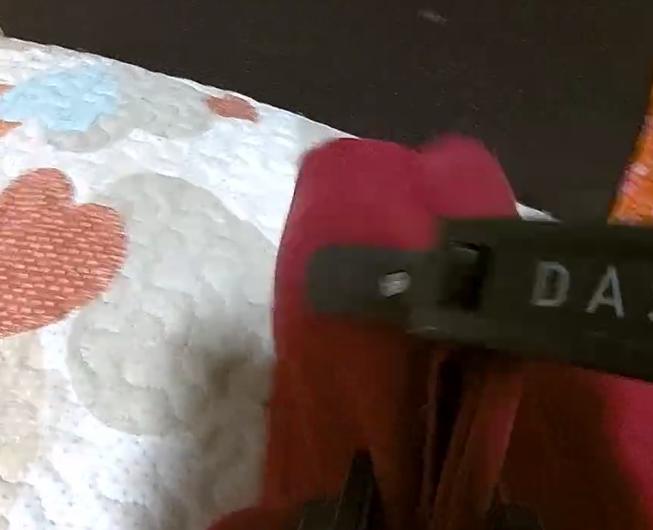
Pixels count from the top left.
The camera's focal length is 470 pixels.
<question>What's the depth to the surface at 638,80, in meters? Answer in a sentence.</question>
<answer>The distance from the camera to the surface at 638,80 is 0.289 m.</answer>
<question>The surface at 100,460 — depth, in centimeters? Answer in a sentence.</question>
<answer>The surface at 100,460 sits 15.0 cm from the camera.</answer>
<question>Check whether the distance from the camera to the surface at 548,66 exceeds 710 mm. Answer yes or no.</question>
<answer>No</answer>
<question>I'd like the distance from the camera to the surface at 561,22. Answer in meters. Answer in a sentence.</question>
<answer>The surface at 561,22 lies at roughly 0.278 m from the camera.</answer>
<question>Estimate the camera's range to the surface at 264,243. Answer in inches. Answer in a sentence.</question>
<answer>The surface at 264,243 has a depth from the camera of 9.3 in.</answer>
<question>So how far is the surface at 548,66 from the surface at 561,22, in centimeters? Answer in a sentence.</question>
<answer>A straight line from the surface at 548,66 to the surface at 561,22 would be 3.8 cm long.</answer>
